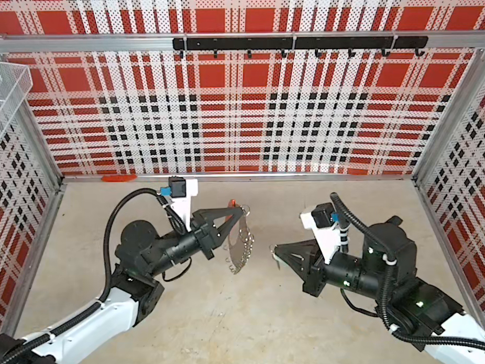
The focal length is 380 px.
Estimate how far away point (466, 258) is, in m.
1.05
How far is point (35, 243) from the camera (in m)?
1.15
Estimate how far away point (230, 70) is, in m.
1.01
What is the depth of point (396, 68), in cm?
100.0
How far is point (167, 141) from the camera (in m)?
1.20
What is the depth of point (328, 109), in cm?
111.9
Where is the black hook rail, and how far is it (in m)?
(214, 44), 0.909 m
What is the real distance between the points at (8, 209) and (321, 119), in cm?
91.9
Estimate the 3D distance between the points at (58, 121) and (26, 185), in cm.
21.2
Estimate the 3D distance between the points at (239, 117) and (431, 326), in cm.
80.4
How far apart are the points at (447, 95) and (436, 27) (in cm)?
21.5
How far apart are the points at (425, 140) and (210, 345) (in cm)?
89.0
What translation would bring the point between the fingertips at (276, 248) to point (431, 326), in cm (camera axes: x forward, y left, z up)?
-19.4, -17.6, -8.5
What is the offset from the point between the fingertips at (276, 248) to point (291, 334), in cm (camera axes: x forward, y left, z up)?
20.7, -6.4, -22.0
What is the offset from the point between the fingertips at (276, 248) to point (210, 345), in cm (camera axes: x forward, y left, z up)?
19.1, 12.6, -24.1
